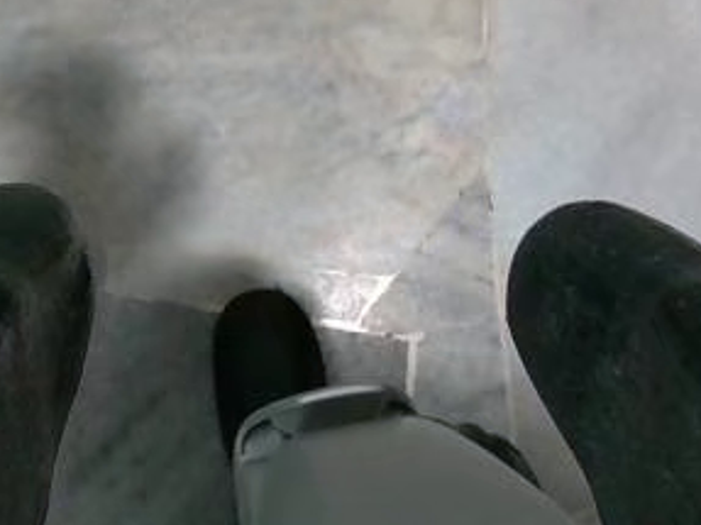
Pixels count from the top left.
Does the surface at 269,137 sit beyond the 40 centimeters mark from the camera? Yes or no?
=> yes
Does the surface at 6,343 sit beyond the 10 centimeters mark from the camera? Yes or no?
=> no
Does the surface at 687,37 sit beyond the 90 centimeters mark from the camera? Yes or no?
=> no
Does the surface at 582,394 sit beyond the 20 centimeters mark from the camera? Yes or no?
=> no
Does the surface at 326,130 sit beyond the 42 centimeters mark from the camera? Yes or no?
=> yes
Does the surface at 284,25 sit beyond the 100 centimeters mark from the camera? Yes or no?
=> no
